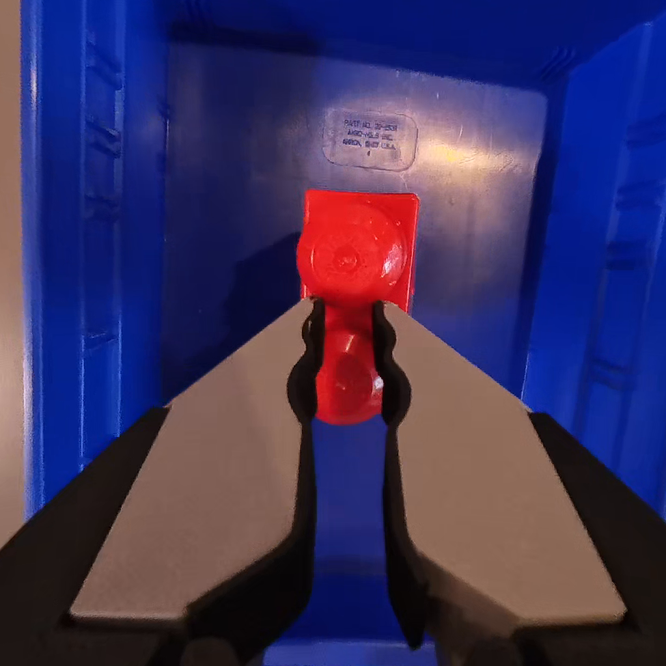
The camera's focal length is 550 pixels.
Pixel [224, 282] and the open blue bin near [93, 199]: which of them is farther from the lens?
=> Pixel [224, 282].
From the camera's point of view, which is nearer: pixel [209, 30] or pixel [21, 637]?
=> Pixel [21, 637].
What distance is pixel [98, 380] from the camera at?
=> Roughly 20.6 cm.
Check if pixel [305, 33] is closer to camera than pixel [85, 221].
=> No.
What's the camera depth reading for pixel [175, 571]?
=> Roughly 6.8 cm.
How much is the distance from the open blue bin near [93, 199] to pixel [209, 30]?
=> Roughly 10.9 cm.
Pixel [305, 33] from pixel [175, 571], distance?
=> Roughly 24.2 cm.
